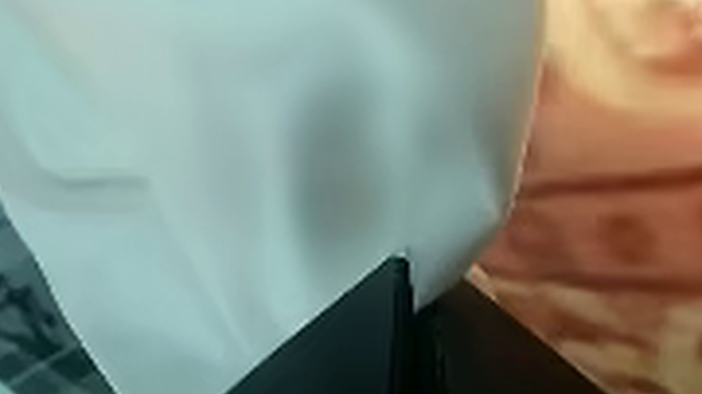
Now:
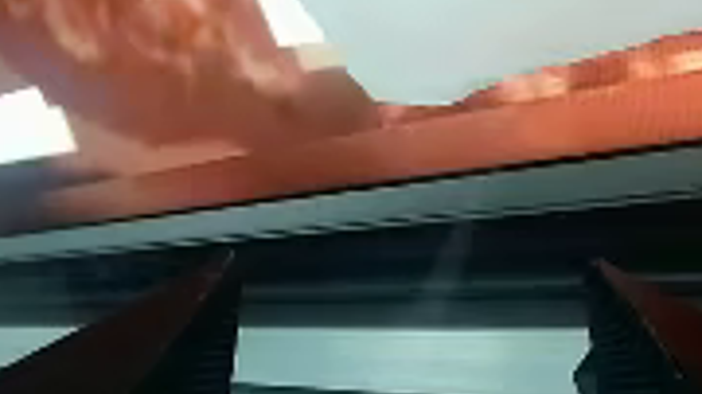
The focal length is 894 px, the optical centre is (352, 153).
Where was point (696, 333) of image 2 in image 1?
on the gripper
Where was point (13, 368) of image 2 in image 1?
on the gripper
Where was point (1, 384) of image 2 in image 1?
on the gripper
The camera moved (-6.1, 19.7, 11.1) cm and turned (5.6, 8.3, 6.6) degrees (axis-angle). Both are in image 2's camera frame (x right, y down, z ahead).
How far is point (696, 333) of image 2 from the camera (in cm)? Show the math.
In image 1: it moves with the camera, so can't triangulate
Estimated depth ≈ 12.9 cm
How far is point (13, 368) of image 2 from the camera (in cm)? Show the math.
In image 1: it moves with the camera, so can't triangulate
Estimated depth ≈ 11.7 cm
